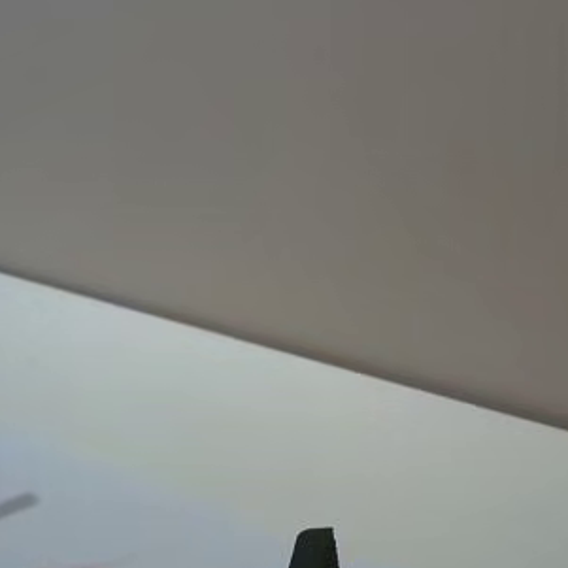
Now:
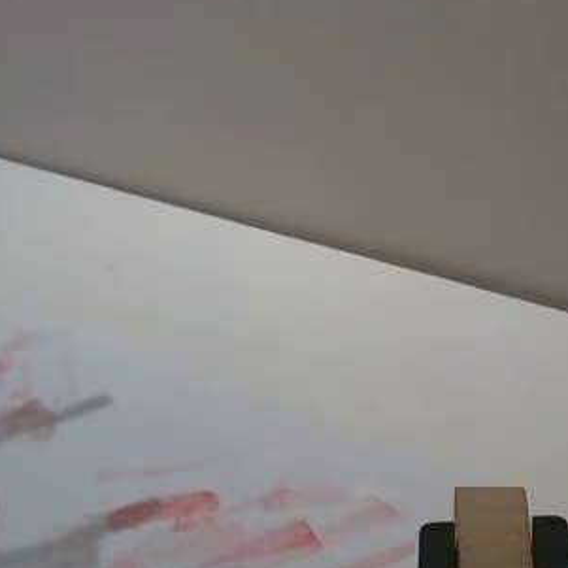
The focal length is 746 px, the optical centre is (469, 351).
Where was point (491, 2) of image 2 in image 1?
[395, 140]
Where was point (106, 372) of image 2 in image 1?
[30, 471]
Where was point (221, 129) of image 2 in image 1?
[141, 230]
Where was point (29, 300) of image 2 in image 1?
out of view
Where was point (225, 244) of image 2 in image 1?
[144, 338]
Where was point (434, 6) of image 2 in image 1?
[345, 139]
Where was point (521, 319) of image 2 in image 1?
[425, 411]
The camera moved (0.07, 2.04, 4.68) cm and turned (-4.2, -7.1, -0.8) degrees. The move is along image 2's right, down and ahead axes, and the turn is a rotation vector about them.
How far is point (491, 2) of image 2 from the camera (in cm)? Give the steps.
Match in image 1: (395, 140)
Lens distortion: small
With the camera's turn undone = (395, 140) rotated by (4.2, 7.1, 0.8) degrees = (490, 80)
Shift in y = 80 - 2 = 78 px
Pixels from centre = 80 - 351 = -271 px
Depth = (focal length * move down - pixels from centre * move ahead) / shift = (746 * 2.04 - (-271) * 4.68) / 78 = (1521.84 - (-1268.28)) / 78 = 2790.12 / 78 = 35.8 cm
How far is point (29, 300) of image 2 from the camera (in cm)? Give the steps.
Match in image 1: out of view, so can't triangulate
Estimated depth: about 43.8 cm
